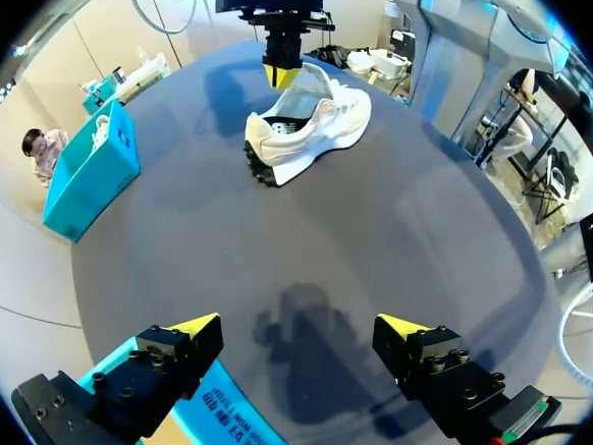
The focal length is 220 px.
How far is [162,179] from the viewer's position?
15.71 inches

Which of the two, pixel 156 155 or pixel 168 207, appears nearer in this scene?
pixel 168 207

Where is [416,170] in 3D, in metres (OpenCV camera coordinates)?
(0.227, -0.102, 0.357)

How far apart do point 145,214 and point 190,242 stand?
5.85 inches

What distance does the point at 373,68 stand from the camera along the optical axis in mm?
1884

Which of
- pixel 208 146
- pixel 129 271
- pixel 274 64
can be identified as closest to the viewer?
pixel 274 64

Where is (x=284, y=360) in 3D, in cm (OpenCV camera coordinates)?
(-1.6, 18.4, 24.4)

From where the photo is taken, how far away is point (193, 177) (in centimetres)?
38.9

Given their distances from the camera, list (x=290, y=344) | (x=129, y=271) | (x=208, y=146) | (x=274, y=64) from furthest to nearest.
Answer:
(x=208, y=146) → (x=129, y=271) → (x=290, y=344) → (x=274, y=64)

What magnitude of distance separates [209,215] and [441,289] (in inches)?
15.64

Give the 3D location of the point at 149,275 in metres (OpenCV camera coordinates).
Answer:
(-0.262, 0.089, 0.309)

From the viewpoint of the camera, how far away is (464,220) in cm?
30.8

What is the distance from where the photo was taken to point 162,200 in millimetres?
374

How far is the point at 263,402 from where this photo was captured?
0.22 m

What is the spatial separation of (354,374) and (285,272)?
0.574 feet

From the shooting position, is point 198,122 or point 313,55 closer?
point 198,122

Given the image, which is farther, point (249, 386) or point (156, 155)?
point (156, 155)

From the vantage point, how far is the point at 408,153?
377 mm

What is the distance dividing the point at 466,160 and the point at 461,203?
5.42 inches

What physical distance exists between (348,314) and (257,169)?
0.857ft

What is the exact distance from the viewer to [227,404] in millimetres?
210

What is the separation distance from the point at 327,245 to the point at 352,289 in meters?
0.07

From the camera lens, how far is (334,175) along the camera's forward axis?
0.36 metres
